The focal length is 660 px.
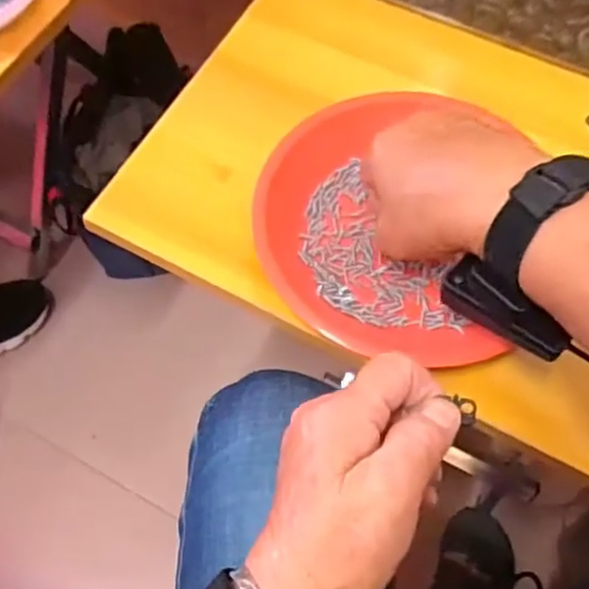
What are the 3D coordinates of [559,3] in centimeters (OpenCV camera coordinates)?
(18.6, -20.3, 51.7)

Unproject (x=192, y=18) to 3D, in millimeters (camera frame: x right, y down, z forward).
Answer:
(-181, -470, 1199)

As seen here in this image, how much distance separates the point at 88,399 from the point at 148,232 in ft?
1.672

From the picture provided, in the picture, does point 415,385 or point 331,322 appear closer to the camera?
point 415,385

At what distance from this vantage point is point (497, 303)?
1.130ft

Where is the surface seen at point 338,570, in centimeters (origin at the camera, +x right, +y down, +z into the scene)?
(1.6, 10.4, 24.1)

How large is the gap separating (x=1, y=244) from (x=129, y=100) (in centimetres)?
29.7

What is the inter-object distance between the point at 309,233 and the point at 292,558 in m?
0.238

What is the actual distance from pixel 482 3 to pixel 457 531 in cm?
59.2

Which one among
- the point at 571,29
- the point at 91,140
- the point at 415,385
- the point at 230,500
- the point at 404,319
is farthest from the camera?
the point at 91,140

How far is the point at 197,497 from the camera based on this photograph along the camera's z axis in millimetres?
396

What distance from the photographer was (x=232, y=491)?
1.234 ft

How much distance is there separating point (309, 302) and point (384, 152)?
0.309 feet

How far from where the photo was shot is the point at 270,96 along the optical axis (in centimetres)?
48.8

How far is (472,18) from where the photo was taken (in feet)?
1.696

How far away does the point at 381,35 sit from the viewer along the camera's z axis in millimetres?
546

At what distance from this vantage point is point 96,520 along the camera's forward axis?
81.1 cm

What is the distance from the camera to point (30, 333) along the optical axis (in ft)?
3.025

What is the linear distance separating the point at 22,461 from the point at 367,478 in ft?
2.374

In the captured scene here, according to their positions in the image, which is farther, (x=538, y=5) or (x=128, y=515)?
(x=128, y=515)

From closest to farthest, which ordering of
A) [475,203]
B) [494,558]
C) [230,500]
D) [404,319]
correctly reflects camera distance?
[475,203] < [230,500] < [404,319] < [494,558]

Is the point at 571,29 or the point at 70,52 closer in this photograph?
the point at 571,29

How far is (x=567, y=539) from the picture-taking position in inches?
32.38
